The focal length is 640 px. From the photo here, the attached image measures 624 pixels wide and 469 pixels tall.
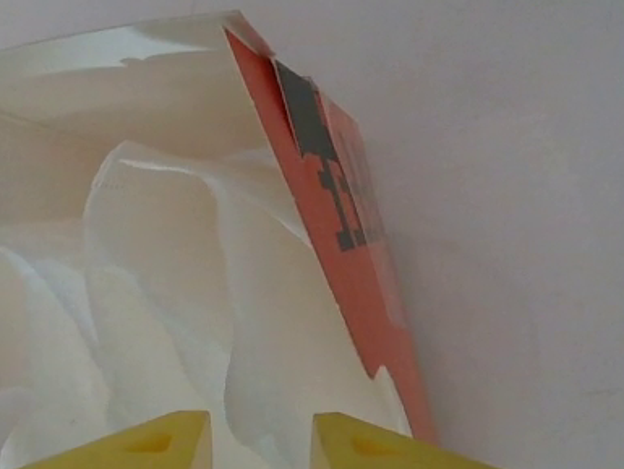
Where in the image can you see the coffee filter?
(151, 263)

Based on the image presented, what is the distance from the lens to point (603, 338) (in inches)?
7.82

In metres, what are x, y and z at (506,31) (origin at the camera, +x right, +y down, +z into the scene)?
(0.061, -0.064, 0.205)

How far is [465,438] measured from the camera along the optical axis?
0.200 meters

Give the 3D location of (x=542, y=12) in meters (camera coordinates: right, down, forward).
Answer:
(0.072, -0.070, 0.204)

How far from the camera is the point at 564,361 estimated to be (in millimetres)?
199

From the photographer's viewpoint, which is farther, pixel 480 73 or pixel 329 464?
pixel 480 73

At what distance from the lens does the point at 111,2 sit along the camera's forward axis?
0.216 meters

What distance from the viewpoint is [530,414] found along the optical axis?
7.84 inches

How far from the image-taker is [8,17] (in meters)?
0.219

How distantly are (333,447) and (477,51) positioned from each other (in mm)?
159

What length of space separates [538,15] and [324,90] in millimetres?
70

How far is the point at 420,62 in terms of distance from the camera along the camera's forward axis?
206 mm

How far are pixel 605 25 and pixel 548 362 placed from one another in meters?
0.105

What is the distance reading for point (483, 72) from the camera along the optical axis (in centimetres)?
20.5

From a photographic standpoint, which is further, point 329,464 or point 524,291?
point 524,291

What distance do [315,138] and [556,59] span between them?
0.128 metres
